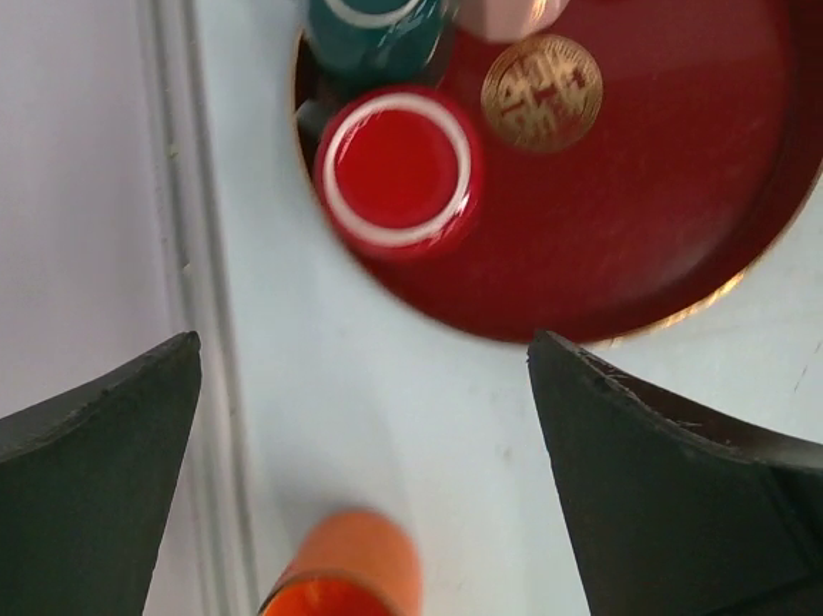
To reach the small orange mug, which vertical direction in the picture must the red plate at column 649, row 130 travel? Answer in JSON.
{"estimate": "down"}
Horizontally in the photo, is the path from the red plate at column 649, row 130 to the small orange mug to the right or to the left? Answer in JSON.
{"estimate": "left"}
